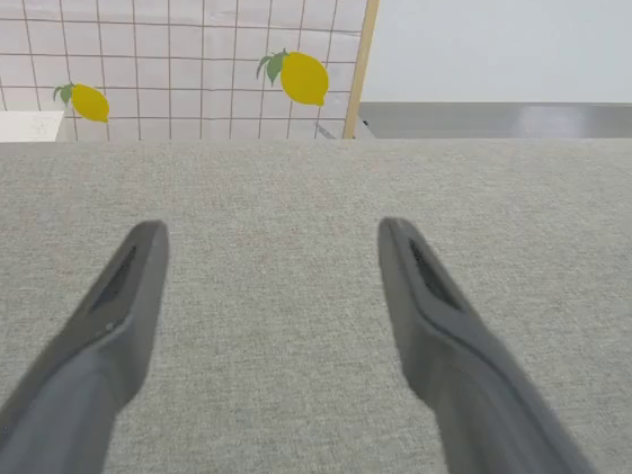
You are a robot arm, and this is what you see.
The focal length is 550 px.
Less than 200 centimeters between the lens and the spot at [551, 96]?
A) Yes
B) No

A)

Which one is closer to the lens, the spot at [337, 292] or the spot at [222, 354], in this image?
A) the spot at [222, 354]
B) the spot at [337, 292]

A)

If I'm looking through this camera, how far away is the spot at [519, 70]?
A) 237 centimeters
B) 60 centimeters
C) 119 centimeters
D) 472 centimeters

C)

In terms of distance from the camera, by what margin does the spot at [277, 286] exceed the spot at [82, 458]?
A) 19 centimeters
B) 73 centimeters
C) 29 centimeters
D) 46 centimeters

A)

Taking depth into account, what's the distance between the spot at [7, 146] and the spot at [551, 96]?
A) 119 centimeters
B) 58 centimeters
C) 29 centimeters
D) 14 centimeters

A)

